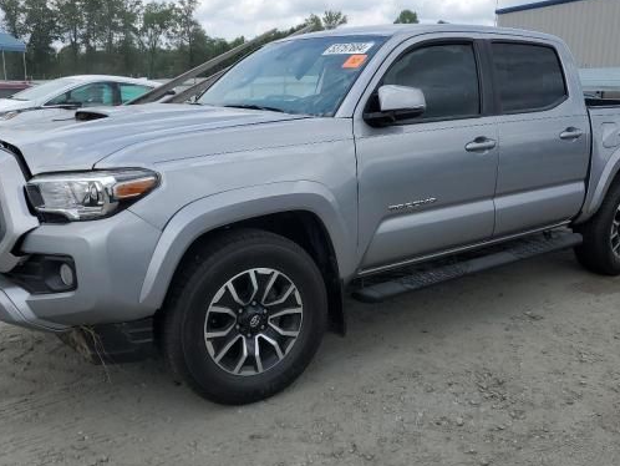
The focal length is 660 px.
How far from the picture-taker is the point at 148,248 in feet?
9.24

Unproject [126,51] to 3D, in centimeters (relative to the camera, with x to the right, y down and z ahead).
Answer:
(-1774, -1752, 6401)

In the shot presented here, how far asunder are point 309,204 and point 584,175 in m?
2.54

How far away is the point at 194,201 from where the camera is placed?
294cm

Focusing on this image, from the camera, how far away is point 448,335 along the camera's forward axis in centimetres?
425

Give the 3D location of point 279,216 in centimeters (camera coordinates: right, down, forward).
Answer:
(-16, -9, 341)

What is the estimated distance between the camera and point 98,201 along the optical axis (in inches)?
109

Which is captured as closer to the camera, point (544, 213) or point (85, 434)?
point (85, 434)

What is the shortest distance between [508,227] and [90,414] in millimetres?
2809

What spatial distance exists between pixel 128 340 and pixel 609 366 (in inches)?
106

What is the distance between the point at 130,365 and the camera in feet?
12.4

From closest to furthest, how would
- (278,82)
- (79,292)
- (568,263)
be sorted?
1. (79,292)
2. (278,82)
3. (568,263)

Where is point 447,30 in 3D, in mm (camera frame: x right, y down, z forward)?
(867, -1274, 4127)

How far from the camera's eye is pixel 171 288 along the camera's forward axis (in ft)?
9.91

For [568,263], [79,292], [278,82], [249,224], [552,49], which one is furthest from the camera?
[568,263]

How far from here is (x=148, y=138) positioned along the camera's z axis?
3.00 metres

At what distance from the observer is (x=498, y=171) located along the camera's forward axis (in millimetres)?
4167

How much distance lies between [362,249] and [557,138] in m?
1.84

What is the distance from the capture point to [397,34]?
3.88 m

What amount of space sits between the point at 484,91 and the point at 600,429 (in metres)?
2.16

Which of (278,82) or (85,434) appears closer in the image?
(85,434)

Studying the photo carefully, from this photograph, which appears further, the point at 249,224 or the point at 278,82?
the point at 278,82

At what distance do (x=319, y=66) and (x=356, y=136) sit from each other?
0.70 m
